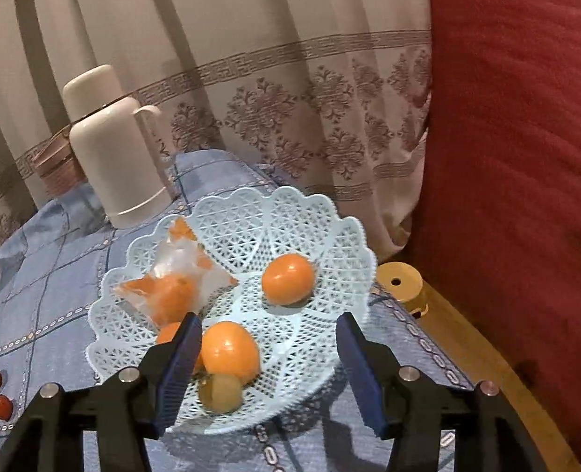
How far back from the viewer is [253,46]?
1.795 feet

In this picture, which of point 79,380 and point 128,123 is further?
point 128,123

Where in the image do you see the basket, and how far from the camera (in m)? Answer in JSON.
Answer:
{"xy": [316, 230], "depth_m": 0.239}

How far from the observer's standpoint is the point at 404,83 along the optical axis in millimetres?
713

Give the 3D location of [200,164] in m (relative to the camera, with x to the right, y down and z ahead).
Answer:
(-0.167, -0.135, 0.507)

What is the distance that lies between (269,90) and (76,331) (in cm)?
63.4

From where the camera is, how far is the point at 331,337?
17.1cm

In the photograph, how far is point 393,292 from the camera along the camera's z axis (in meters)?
0.926

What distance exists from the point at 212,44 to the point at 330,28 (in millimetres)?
281

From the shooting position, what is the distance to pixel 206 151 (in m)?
0.559

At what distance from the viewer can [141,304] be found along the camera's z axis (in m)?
0.202

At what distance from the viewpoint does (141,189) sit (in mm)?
377

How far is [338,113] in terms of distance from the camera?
65.8 centimetres

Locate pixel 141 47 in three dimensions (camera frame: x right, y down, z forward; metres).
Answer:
(-0.297, -0.398, 0.442)

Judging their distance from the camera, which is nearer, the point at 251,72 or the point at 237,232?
the point at 237,232

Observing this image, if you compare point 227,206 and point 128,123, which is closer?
point 227,206

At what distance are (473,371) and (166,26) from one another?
4.255 feet

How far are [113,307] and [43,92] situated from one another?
56.8cm
